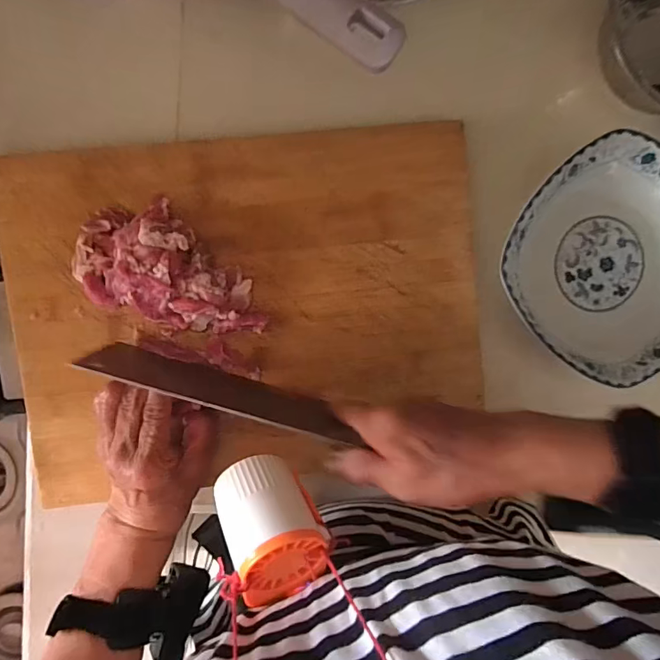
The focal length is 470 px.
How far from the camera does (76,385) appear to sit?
0.358 meters

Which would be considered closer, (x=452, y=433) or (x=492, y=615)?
(x=492, y=615)

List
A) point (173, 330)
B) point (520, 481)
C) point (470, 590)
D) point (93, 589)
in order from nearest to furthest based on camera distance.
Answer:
1. point (470, 590)
2. point (520, 481)
3. point (93, 589)
4. point (173, 330)

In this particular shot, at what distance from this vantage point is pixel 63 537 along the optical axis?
0.377m

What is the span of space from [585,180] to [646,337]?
0.154m

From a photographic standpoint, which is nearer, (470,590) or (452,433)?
(470,590)

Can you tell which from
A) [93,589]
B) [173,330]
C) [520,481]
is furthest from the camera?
[173,330]

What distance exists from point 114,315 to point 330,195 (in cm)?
20.0

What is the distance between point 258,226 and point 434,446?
22.5 centimetres

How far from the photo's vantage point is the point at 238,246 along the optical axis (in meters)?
0.383

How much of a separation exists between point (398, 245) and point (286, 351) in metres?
0.128

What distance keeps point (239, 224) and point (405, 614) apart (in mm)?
299

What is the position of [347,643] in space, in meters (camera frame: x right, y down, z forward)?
(0.008, 0.150, 0.211)

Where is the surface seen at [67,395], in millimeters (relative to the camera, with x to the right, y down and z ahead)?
(-210, 52, 357)

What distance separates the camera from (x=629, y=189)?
0.442 meters

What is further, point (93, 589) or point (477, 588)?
point (93, 589)

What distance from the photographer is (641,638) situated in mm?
170

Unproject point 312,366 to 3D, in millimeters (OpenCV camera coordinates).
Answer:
(-15, 31, 390)

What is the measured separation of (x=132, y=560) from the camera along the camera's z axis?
0.991 ft

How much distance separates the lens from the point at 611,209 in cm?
44.7

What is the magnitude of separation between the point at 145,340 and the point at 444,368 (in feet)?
0.811

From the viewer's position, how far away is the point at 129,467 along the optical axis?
0.294 m

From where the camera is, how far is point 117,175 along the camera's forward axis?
37.0 cm
